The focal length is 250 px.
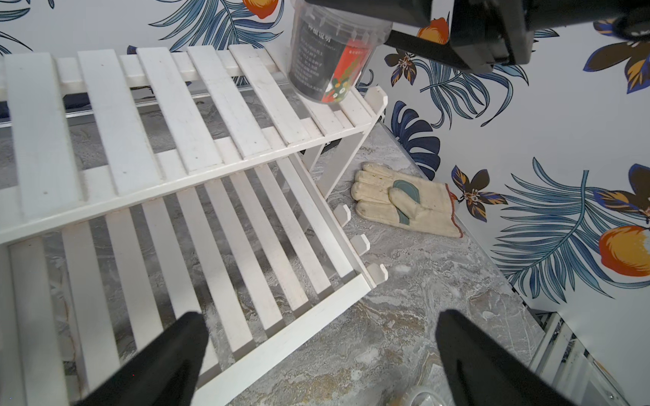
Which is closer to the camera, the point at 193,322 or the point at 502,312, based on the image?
the point at 193,322

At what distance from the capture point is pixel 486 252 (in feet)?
2.10

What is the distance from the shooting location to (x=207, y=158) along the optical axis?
0.14m

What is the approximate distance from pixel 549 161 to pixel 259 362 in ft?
1.89

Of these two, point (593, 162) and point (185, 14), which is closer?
point (185, 14)

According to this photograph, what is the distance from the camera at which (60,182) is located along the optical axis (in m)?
0.11

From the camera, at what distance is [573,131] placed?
434 millimetres

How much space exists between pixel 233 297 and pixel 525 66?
59.1 centimetres

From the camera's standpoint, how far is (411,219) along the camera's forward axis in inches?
20.83

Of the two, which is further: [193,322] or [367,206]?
[367,206]

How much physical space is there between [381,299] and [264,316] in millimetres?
249

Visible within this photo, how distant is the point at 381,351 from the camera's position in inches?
15.96

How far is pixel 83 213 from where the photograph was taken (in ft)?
0.37

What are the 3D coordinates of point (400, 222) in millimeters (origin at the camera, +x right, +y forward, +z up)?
(151, 518, -35)

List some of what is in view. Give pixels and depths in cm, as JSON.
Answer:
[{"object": "seed container", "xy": [329, 56], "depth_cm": 16.7}]

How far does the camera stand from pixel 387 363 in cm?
40.0

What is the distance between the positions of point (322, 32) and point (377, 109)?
3.23 inches

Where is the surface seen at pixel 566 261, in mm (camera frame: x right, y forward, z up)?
(476, 515, -107)
